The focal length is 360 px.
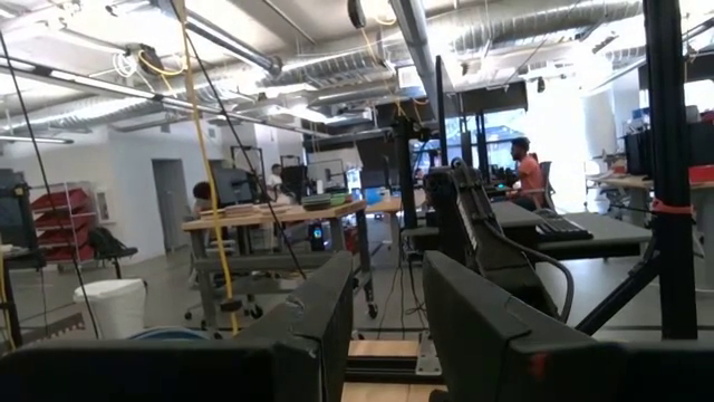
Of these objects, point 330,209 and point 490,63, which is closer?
point 330,209

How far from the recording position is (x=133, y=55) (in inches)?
153.69

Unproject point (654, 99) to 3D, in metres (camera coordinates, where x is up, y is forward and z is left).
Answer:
(0.166, 0.567, -0.467)

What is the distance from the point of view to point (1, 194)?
208.6cm

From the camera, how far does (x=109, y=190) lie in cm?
514.5

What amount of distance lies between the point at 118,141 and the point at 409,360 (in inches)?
231.13

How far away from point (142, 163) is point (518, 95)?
5.54 m

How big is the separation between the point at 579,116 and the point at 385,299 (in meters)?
3.63

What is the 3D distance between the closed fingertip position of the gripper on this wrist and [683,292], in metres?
0.72

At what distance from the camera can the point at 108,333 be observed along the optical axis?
251.3cm

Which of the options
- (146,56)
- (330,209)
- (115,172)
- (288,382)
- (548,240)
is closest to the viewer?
(288,382)

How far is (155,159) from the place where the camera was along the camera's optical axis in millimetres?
5506

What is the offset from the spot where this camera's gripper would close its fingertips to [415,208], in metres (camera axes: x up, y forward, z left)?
(0.006, 1.176, -0.187)

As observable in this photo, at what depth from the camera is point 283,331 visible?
0.06 m

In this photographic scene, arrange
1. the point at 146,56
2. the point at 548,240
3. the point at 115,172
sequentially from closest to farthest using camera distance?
the point at 548,240 < the point at 146,56 < the point at 115,172

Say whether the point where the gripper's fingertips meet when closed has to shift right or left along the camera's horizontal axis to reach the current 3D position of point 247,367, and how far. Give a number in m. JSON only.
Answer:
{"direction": "left", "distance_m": 0.021}

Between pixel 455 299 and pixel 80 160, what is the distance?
637.3 centimetres

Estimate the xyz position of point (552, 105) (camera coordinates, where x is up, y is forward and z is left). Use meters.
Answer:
(1.331, 4.833, -2.597)

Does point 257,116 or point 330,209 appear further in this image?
point 257,116

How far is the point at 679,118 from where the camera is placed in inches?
21.74

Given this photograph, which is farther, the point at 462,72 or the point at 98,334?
the point at 462,72

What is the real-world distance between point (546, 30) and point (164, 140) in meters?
5.38

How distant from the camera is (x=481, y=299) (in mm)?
73

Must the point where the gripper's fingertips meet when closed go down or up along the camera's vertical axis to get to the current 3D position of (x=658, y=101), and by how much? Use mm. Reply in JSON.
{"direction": "up", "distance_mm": 181}

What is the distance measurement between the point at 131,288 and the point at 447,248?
105.40 inches

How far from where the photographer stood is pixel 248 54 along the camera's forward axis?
4.06 metres

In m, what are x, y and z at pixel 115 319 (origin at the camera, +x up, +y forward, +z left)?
(-0.807, 2.503, 1.710)
